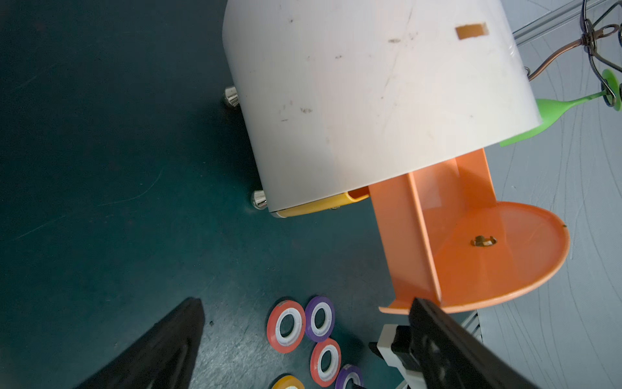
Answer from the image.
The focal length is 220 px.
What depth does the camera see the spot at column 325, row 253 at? About 13.1 inches from the camera.
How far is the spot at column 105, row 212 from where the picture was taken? Maybe 7.3 inches.
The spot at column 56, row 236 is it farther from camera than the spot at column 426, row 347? Yep.
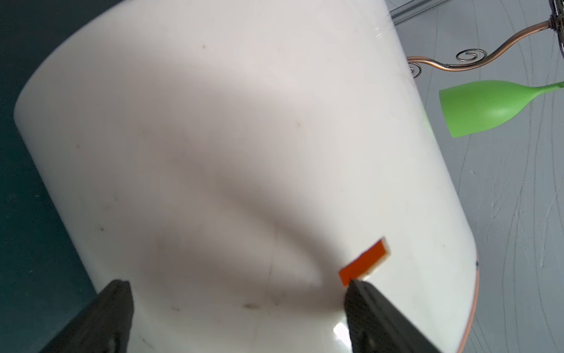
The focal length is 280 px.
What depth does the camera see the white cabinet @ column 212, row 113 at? About 3.2 inches from the camera.
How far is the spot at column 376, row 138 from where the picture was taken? Maybe 4.4 inches.
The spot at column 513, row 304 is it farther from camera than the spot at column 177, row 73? Yep.
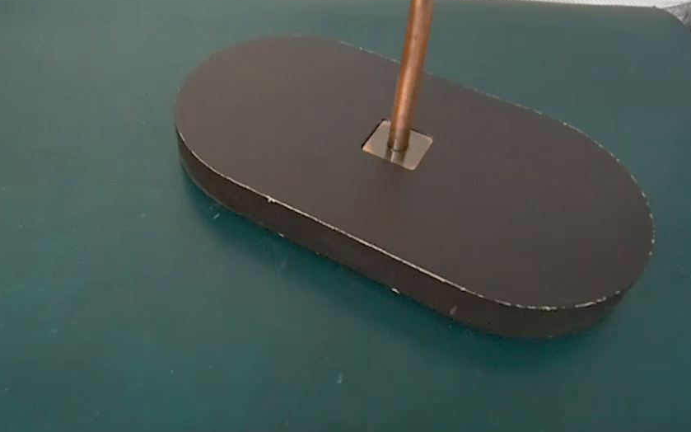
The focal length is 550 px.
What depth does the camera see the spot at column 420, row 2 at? About 9.0 inches from the camera.
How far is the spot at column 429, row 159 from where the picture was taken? Maybe 10.6 inches.
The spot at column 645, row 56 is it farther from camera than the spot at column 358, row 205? Yep.
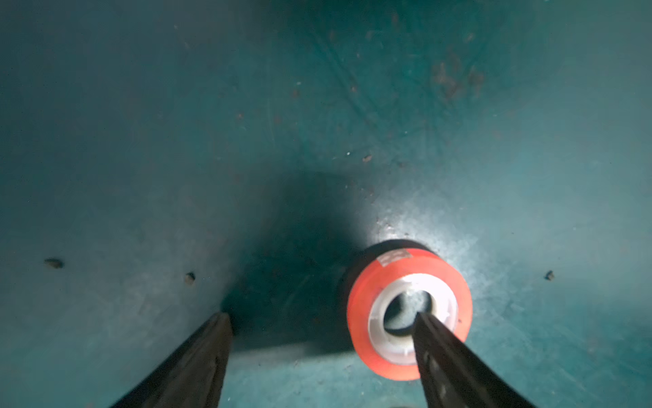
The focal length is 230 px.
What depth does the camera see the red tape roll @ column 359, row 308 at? About 3.6 inches from the camera.
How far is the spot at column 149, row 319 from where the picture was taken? Maybe 3.5 inches.
